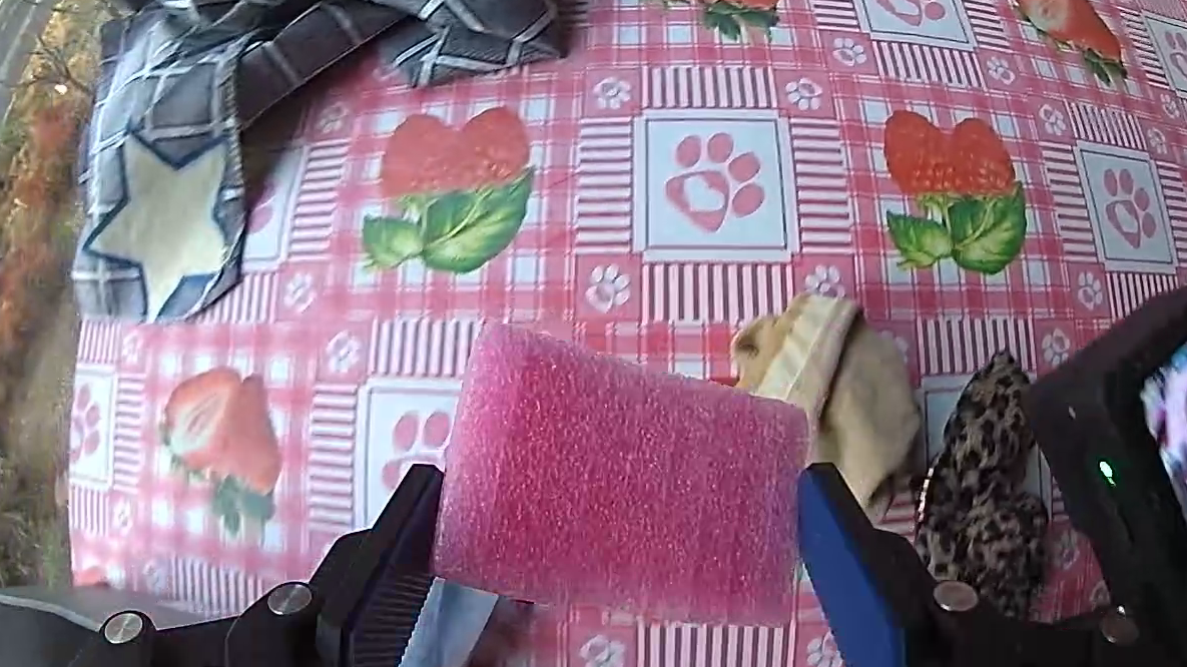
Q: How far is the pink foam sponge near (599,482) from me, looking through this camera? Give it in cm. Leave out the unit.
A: 10.3
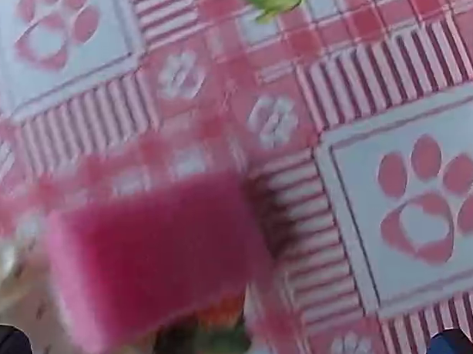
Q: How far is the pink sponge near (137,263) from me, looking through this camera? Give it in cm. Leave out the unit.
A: 13.8
